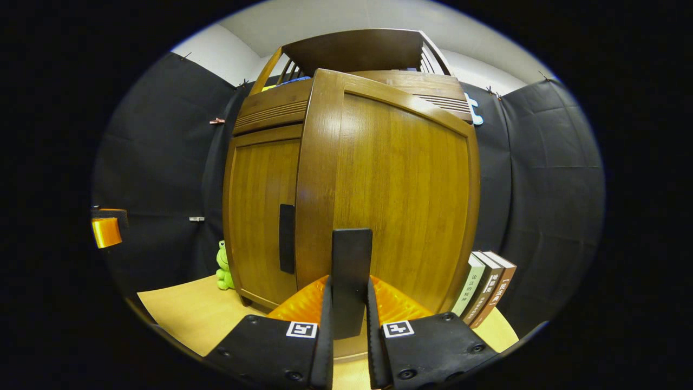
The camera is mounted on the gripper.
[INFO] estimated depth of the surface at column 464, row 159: 7.7 in
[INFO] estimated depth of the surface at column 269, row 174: 12.9 in
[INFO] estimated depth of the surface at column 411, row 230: 6.7 in
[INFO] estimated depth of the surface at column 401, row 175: 6.4 in
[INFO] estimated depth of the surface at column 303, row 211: 5.3 in
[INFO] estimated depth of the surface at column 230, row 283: 18.0 in
